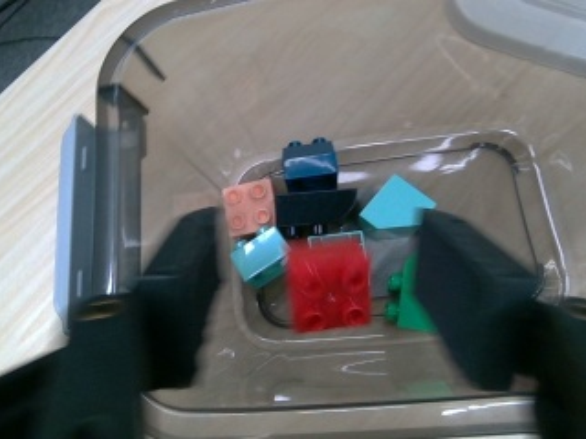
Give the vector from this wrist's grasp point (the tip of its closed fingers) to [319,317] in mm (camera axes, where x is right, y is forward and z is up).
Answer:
(5, 68, -37)

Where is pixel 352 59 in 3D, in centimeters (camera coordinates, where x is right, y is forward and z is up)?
(4.3, 29.0, 11.7)

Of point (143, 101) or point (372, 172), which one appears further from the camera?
point (372, 172)

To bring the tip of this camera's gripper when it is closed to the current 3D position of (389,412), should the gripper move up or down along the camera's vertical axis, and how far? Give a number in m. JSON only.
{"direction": "down", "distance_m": 0.048}

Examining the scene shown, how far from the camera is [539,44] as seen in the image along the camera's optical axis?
0.881 ft

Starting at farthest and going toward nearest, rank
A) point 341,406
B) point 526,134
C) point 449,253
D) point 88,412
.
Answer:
point 526,134 > point 341,406 > point 449,253 > point 88,412

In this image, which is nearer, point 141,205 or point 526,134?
point 141,205

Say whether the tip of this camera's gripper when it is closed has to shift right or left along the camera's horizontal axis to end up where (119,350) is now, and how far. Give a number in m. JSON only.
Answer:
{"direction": "left", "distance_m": 0.032}

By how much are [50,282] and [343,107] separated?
0.24 m

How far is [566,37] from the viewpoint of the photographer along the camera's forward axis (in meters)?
0.27

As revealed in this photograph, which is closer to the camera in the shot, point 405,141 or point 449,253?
point 449,253

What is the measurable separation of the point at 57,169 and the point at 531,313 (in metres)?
0.32

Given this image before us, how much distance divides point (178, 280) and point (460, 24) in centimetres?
29.3

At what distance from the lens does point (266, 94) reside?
29.1cm

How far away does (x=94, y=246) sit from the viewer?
0.474 feet

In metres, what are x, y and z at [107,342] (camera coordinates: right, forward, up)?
(-0.028, 0.059, -0.019)

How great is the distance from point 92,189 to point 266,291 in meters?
0.13

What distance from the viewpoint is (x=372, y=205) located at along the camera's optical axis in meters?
0.22

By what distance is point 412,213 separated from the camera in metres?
0.22

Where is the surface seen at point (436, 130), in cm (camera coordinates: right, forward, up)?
(9.6, 26.7, 5.9)

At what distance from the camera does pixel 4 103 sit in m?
0.32

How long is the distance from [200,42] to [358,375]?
0.875ft

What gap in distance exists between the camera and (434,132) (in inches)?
10.51

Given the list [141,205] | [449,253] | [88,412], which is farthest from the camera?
[141,205]

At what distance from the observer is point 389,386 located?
0.768 feet

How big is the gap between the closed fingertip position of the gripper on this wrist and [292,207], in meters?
0.12

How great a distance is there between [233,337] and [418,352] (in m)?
0.11
